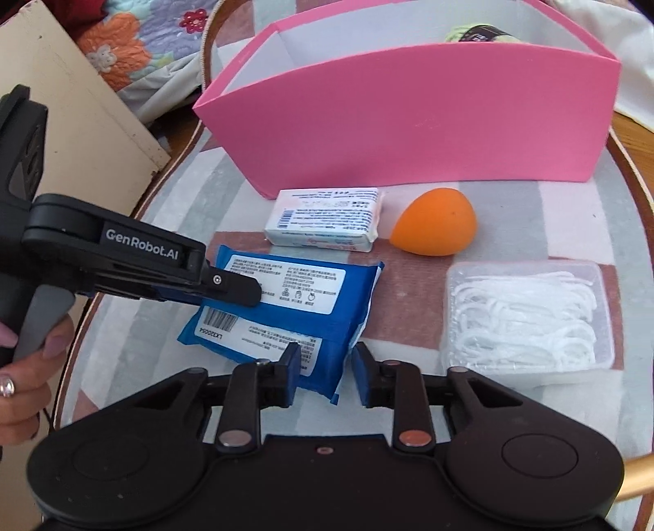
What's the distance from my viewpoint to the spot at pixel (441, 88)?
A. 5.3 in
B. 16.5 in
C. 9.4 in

A

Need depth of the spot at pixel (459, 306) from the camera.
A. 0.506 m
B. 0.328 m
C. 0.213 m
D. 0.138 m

D

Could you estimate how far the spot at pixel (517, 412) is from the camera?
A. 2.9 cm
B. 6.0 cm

B

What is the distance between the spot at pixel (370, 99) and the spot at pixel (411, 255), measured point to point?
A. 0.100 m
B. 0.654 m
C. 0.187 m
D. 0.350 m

A

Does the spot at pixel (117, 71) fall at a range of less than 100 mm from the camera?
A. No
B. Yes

A

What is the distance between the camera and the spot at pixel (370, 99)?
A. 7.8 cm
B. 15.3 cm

B

